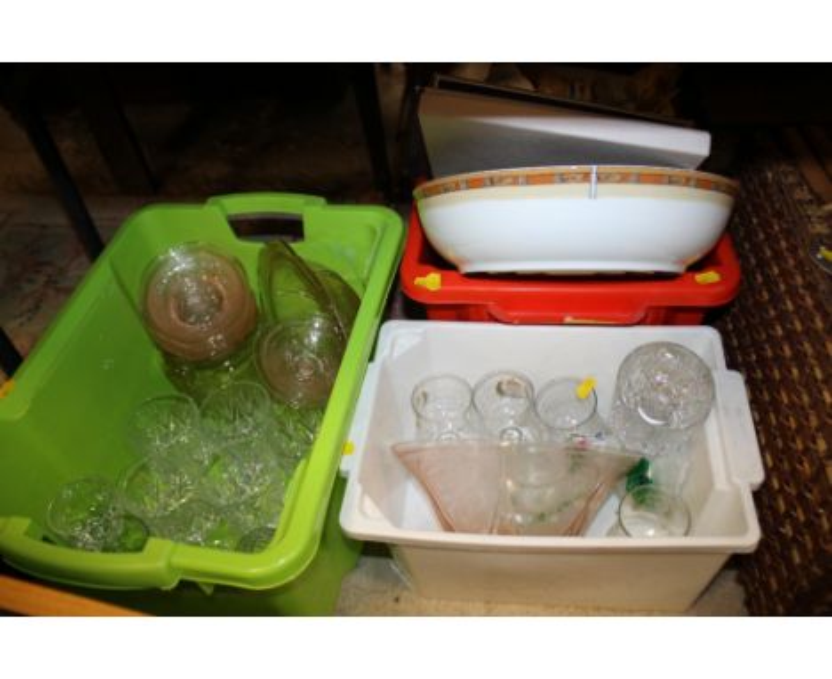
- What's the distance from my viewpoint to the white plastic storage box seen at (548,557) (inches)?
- 33.6 inches
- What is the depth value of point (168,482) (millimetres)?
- 1031 millimetres
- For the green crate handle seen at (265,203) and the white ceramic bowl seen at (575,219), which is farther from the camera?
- the green crate handle
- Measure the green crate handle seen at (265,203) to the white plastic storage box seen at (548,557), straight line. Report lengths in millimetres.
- 555 millimetres
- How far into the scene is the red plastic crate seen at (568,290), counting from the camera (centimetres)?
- 93.1 centimetres
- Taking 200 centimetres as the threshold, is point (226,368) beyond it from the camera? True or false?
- false
